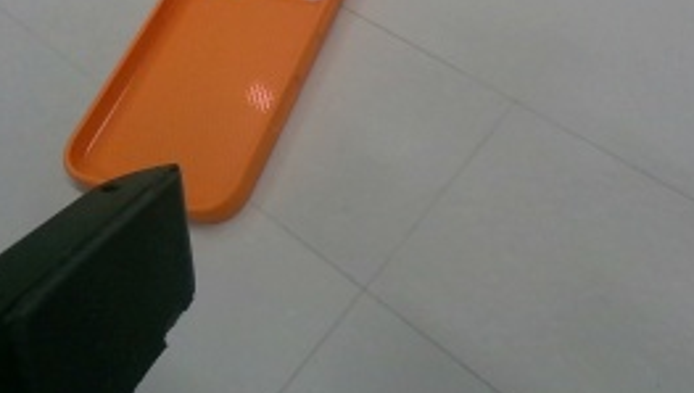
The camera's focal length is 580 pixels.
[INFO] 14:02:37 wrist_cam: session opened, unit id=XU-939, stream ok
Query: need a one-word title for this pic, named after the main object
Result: Case
Query: From this vantage point, how far off is the case at (222,59), in centimetres?
Result: 25.1 centimetres
Query: quick q: pixel (186,88) farther from cam than pixel (418,367)?
Result: yes
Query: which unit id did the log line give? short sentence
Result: The log line gives the unit id as XU-939.
Query: Pixel (616,30) vs pixel (663,383), which is nearer the lens?
Result: pixel (663,383)
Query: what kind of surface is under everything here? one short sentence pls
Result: It's a pale grey-white surface with thin darker lines crossing it like a grid.
Query: Which of pixel (373,122) and pixel (112,288) is the camera farther from?
Result: pixel (373,122)
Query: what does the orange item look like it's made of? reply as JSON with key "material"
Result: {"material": "plastic or silicone"}
